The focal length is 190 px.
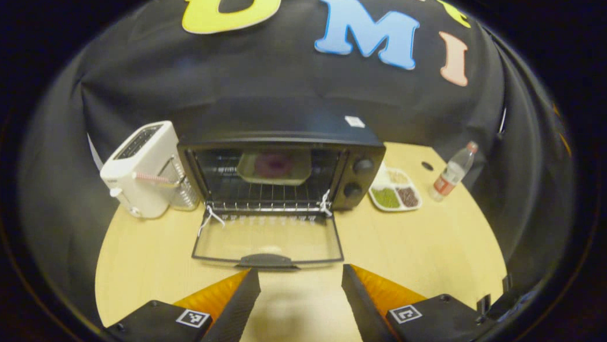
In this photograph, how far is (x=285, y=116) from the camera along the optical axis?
0.336 metres

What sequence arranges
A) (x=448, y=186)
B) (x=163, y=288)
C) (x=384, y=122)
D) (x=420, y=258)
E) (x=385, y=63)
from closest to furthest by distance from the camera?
(x=163, y=288) → (x=420, y=258) → (x=448, y=186) → (x=385, y=63) → (x=384, y=122)

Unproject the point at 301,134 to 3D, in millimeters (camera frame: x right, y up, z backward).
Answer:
(-3, 64, -278)

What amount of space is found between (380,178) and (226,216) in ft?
1.347

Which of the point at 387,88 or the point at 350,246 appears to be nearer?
the point at 350,246

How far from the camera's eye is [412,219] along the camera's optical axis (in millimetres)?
389

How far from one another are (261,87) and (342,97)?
0.253 meters

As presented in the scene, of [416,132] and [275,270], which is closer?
[275,270]

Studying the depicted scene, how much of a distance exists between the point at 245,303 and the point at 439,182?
54.4 cm

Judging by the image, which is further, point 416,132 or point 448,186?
point 416,132

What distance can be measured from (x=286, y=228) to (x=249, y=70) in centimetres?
48.8

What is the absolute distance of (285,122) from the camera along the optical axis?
313 millimetres

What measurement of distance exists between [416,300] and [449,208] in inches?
20.38

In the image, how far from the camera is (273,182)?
37.0 cm

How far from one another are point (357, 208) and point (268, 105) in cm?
33.4

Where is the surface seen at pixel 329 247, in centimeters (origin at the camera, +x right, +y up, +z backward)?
(5.3, -16.8, -33.0)

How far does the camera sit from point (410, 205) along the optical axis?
0.413 meters

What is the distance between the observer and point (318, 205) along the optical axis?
0.364 metres

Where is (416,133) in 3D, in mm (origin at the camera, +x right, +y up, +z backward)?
(469, 188, -653)

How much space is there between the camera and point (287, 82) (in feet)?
1.625

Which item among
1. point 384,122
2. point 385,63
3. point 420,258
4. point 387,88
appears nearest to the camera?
point 420,258

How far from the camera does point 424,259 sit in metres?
0.299

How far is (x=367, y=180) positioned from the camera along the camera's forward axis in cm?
32.8
